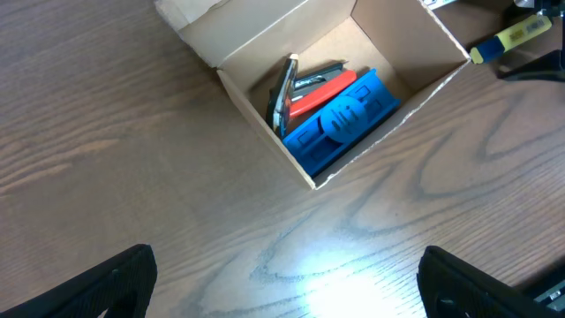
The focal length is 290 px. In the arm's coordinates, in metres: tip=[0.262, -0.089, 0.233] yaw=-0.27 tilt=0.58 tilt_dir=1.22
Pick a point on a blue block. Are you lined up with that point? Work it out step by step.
Blue block: at (343, 119)
Where the gripper would land: (272, 214)
Offset right in the picture: about 0.077 m
Offset up in the picture: about 0.107 m
Picture right, in the arm's axes = (cos(yaw), sin(yaw)) = (cos(-0.27), sin(-0.27)) = (0.964, -0.267)
Picture up, in the arm's axes = (-sin(yaw), cos(yaw)) = (0.267, 0.964)
Move = offset right * picture right + offset up * picture up = 0.077 * (0.964, -0.267) + 0.107 * (0.267, 0.964) = (0.103, 0.083) m
Goal = tip + move = (0.262, -0.089) + (0.103, 0.083) = (0.365, -0.006) m
Length of the move = sqrt(0.103^2 + 0.083^2) = 0.132 m
Lined up (within 0.02 m)? 0.132 >= 0.02, so no
